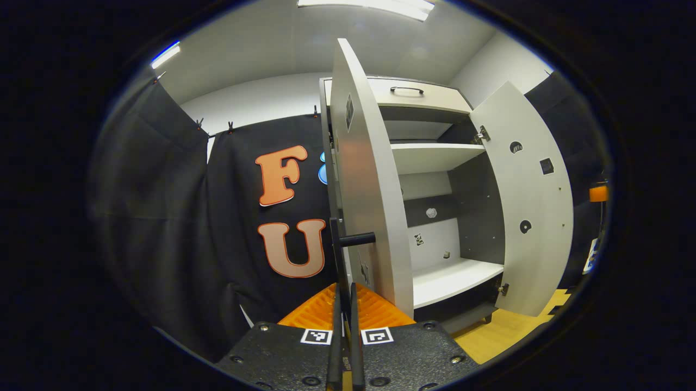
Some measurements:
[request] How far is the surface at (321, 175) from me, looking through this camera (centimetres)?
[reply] 80.2 cm
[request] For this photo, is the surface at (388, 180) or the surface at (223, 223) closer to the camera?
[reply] the surface at (388, 180)
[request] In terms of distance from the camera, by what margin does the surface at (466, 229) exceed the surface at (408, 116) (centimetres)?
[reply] 14.1 cm
